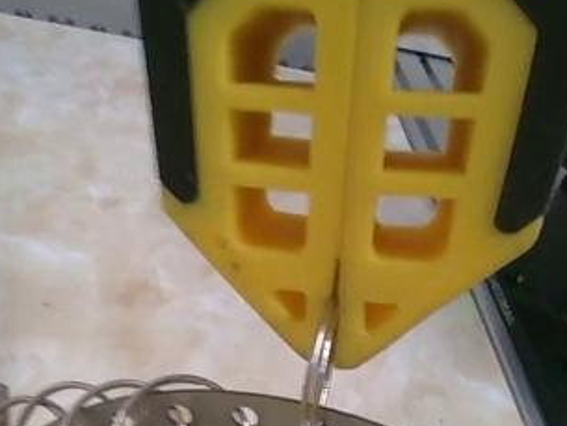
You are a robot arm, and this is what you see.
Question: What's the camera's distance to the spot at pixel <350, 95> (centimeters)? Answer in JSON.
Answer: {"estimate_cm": 9.0}

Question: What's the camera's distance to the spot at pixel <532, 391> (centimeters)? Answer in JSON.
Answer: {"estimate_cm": 33.7}

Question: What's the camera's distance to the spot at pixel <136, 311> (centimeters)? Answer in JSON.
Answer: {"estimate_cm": 31.2}

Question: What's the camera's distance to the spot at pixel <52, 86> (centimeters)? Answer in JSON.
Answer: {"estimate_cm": 45.2}

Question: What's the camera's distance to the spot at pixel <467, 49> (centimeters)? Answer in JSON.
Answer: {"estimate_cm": 9.0}

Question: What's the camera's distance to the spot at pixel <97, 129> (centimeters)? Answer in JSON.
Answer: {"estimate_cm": 42.6}

